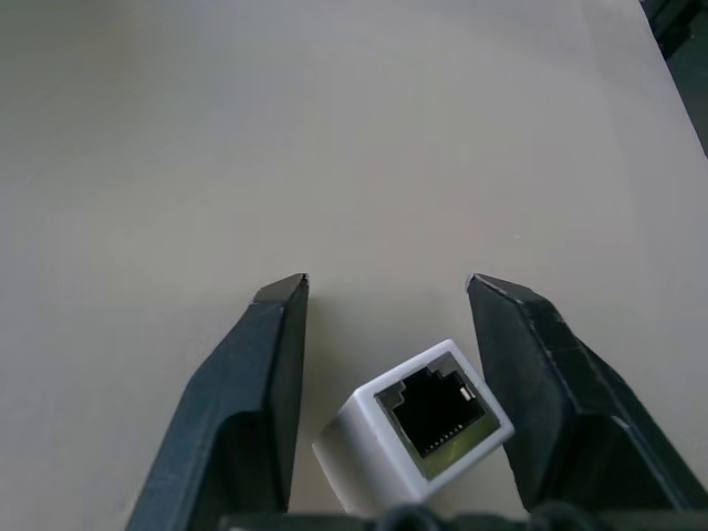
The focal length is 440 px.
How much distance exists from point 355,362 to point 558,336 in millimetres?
47

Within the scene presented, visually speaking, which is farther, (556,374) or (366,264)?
(366,264)

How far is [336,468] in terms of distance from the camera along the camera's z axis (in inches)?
3.55

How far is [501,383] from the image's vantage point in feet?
0.284

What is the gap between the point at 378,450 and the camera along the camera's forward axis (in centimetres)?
7.6

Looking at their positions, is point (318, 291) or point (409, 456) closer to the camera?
point (409, 456)

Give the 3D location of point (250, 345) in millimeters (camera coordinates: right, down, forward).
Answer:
(-16, 12, 69)

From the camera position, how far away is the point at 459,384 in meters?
0.082

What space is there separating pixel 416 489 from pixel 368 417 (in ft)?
0.045

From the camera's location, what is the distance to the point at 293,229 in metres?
0.114

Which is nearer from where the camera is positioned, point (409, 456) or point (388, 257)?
point (409, 456)

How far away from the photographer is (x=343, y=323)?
0.347 ft

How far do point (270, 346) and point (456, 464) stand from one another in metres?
0.038

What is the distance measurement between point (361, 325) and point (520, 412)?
42 mm

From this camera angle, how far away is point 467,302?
0.389ft

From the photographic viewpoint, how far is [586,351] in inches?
2.70

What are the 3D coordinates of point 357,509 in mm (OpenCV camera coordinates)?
(1, 50, 89)

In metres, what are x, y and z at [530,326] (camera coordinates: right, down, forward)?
(0.031, 0.010, 0.075)

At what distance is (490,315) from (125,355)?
2.97 inches

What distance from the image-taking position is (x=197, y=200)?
0.109 meters

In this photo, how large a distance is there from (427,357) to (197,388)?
42 millimetres
